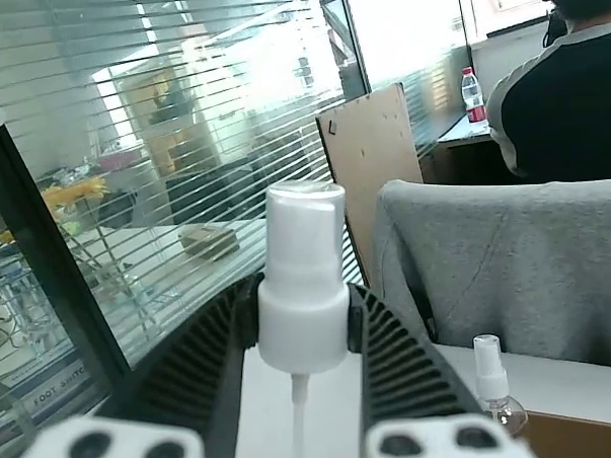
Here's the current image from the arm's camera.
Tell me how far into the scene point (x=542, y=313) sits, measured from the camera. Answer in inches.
~21.1 inches.
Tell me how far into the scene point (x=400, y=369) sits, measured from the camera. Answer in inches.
~3.8 inches.
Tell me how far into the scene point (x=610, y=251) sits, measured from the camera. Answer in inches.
~18.2 inches.
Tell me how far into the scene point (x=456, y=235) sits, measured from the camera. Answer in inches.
~21.9 inches.
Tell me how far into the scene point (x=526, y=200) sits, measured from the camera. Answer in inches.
~19.2 inches.
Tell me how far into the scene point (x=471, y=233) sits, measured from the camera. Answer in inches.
~21.4 inches.
